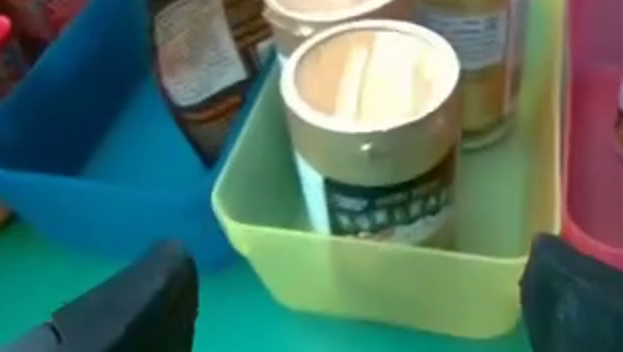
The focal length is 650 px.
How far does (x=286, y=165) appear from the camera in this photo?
0.31 meters

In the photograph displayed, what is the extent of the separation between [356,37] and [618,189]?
0.532ft

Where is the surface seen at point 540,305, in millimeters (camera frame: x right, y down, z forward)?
(35, 19, 99)

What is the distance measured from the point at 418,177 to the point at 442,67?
0.121 feet

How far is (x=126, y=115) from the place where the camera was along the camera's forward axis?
0.39 m

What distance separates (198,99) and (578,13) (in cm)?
20.4

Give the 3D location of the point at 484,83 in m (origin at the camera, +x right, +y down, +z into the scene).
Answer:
(0.080, -0.043, 0.301)

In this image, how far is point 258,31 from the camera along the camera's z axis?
31.9cm

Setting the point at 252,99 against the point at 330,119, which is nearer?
the point at 330,119

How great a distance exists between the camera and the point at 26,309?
1.008 ft

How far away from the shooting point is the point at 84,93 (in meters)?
0.36

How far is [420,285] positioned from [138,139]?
0.21 meters

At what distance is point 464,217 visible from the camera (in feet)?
1.01

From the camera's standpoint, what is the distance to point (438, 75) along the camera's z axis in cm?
21.0

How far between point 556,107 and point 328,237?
10.9 centimetres

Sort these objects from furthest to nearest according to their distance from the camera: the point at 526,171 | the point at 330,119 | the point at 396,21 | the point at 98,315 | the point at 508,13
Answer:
the point at 526,171
the point at 508,13
the point at 396,21
the point at 330,119
the point at 98,315

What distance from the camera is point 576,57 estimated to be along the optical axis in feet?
1.19

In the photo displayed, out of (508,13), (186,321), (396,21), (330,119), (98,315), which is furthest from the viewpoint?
(508,13)

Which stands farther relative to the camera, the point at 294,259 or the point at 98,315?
the point at 294,259

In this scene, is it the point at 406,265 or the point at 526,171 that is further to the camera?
the point at 526,171

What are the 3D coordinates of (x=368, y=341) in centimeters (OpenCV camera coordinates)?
(2.4, 6.9, 27.3)

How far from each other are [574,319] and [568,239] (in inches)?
5.36

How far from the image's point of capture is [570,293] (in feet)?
0.29
